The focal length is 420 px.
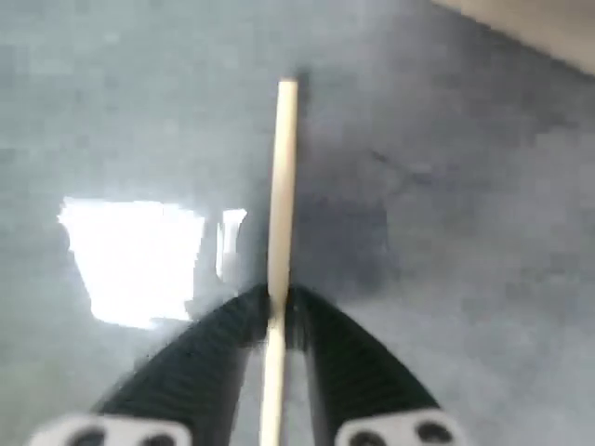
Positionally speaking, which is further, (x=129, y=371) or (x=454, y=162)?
(x=129, y=371)

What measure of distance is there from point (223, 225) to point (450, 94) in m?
0.072

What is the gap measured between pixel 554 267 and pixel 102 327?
0.461 feet

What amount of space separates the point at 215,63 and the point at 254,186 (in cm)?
3.4

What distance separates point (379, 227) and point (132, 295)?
79mm

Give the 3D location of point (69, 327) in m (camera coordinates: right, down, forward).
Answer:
(-0.076, 0.033, 0.135)

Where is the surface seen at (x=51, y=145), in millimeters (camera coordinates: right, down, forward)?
(-71, -22, 117)

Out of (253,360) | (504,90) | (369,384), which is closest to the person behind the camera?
(369,384)

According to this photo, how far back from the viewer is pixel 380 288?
5.05 inches

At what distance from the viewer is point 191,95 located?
0.111 meters

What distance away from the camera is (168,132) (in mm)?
115

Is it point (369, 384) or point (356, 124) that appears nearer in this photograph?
point (369, 384)

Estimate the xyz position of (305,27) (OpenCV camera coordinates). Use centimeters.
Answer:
(0.0, -4.9, 10.5)

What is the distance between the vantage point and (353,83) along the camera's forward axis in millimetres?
109

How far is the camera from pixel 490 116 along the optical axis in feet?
0.364

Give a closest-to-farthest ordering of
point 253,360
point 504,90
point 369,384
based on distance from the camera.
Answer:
point 369,384
point 504,90
point 253,360

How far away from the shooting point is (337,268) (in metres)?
0.127

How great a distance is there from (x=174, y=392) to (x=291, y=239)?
54 millimetres

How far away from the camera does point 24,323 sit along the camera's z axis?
0.136 meters

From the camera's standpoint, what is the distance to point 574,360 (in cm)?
13.4

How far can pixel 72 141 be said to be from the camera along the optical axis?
0.116 metres

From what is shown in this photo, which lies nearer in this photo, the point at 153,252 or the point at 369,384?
the point at 369,384

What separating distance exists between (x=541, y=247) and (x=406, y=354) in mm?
52
